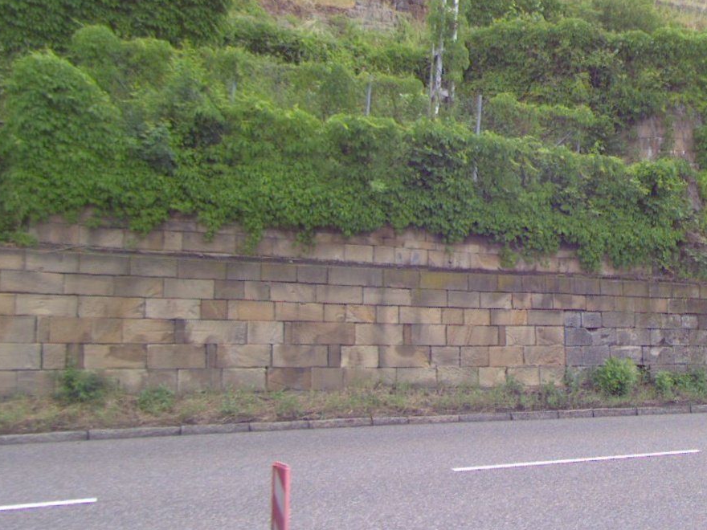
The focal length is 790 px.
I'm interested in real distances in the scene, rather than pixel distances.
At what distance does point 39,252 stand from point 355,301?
3.85 meters

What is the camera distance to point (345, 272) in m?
11.4

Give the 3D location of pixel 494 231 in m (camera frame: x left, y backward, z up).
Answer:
(-2.24, -12.49, 0.52)

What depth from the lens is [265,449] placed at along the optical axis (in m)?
8.51

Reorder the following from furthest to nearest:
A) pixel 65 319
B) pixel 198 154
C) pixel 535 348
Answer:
pixel 535 348 → pixel 198 154 → pixel 65 319

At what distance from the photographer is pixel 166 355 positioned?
10.6 m

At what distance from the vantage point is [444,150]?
1213 centimetres

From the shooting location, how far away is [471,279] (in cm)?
1197

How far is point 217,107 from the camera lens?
38.3 feet

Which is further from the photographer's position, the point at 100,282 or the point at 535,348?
the point at 535,348

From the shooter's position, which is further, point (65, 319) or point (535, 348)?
point (535, 348)

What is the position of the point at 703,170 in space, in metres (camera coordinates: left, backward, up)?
(-7.03, -15.14, 1.89)

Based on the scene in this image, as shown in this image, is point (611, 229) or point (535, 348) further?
point (611, 229)

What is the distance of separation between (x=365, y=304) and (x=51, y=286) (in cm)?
384

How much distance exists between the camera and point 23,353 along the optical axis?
10.2 metres

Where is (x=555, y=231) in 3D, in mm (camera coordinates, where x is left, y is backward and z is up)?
(-3353, -12892, 551)

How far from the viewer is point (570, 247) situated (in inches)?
512

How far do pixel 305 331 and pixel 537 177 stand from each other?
4660 millimetres

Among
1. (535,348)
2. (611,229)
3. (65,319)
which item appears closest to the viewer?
(65,319)

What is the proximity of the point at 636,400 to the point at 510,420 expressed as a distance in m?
2.68

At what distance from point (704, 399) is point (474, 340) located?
157 inches

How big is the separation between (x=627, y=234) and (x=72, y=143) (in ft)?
27.5

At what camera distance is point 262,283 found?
36.3 ft
